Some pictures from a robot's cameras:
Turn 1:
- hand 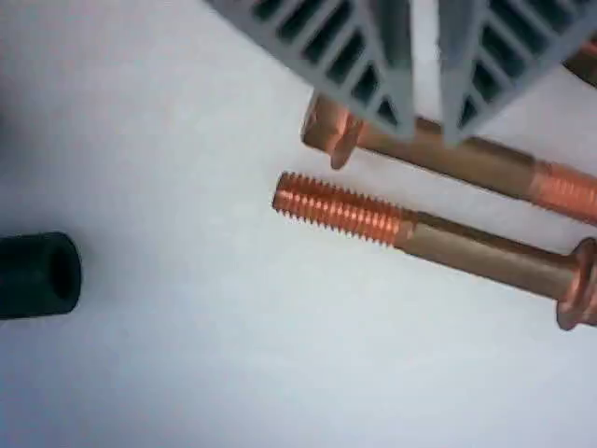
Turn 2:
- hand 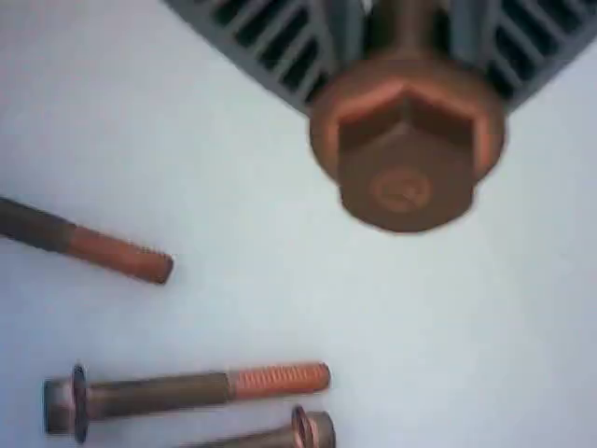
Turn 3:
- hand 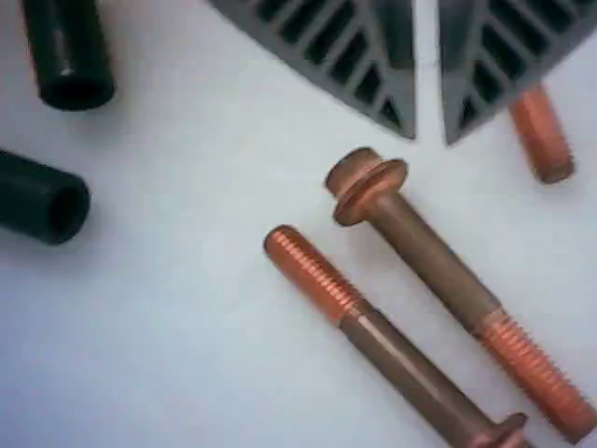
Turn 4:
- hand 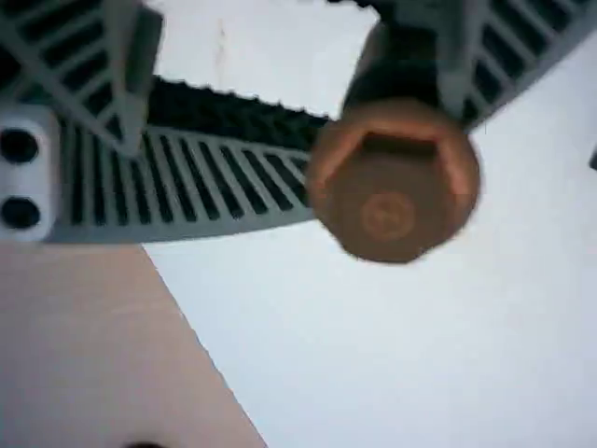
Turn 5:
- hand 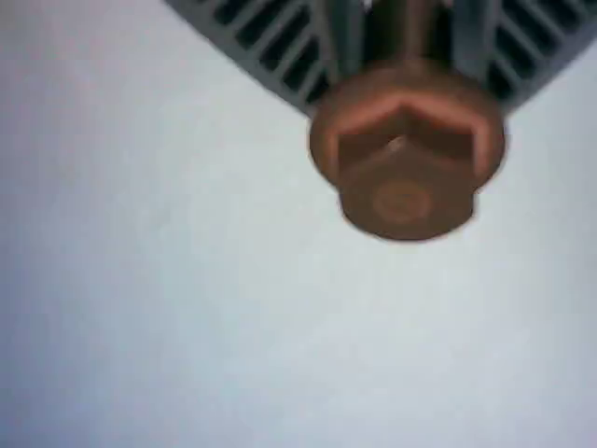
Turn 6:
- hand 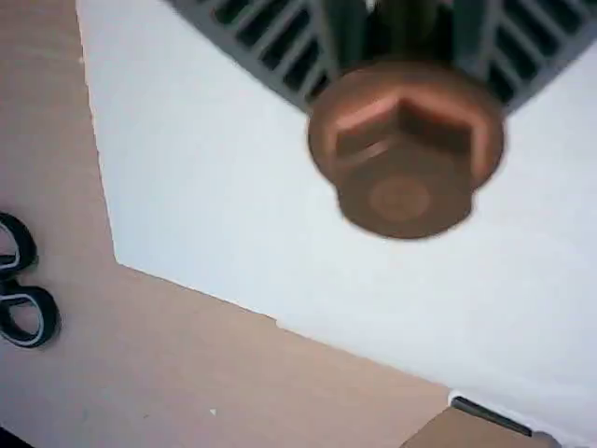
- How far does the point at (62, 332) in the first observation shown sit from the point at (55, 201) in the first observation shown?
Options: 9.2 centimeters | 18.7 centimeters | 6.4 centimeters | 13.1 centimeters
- 6.4 centimeters
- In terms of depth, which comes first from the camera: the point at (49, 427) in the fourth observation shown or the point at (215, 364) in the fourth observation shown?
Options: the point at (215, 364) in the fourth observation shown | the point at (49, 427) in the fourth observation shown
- the point at (49, 427) in the fourth observation shown
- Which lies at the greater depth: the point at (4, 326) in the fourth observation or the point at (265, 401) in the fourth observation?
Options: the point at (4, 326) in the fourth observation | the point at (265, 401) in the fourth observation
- the point at (265, 401) in the fourth observation
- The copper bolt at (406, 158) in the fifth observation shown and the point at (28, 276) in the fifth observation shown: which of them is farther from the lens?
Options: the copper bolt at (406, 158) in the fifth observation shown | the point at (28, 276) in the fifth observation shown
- the point at (28, 276) in the fifth observation shown
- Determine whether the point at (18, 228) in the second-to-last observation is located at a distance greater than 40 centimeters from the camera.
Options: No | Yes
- No
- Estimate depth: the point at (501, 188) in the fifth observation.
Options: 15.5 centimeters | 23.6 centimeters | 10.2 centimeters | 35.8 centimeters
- 23.6 centimeters
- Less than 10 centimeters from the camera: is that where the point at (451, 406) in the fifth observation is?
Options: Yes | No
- No
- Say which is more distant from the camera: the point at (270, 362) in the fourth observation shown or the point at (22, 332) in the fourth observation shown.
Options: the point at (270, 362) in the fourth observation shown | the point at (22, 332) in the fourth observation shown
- the point at (270, 362) in the fourth observation shown
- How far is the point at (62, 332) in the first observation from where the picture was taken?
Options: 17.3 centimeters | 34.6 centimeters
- 17.3 centimeters
